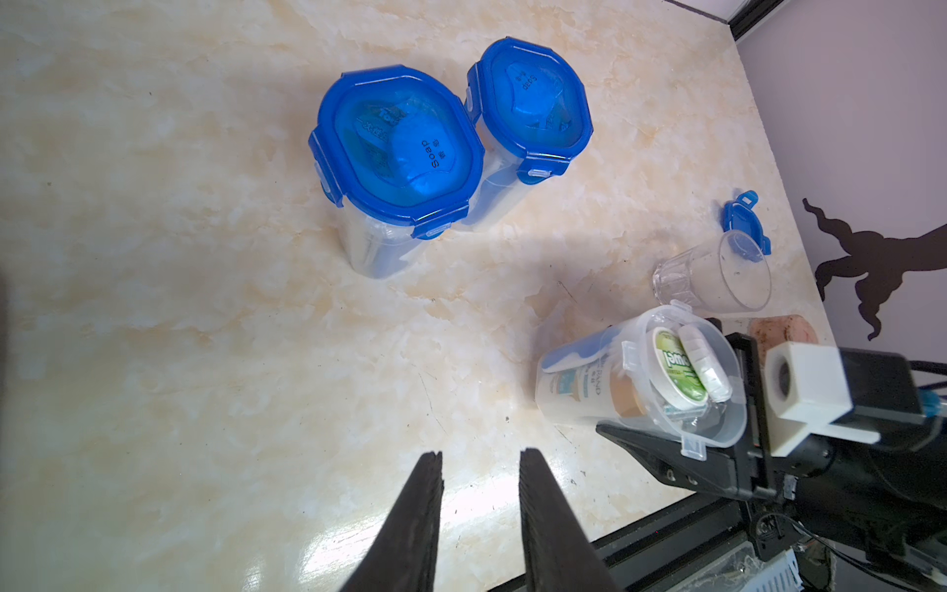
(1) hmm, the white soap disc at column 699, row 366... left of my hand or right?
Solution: Right.
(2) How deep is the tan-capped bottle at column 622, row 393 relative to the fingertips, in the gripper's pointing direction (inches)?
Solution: 3.9 inches.
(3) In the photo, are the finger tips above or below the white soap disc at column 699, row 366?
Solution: Below.
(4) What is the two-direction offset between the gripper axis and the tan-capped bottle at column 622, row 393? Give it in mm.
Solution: Right 93 millimetres; down 67 millimetres.
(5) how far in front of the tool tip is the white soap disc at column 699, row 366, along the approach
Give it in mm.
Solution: 95 millimetres.
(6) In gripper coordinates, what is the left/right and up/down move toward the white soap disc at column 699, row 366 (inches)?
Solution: Right 5.2 inches; down 1.7 inches.
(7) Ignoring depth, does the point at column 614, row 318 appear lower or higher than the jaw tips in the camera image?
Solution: Higher.
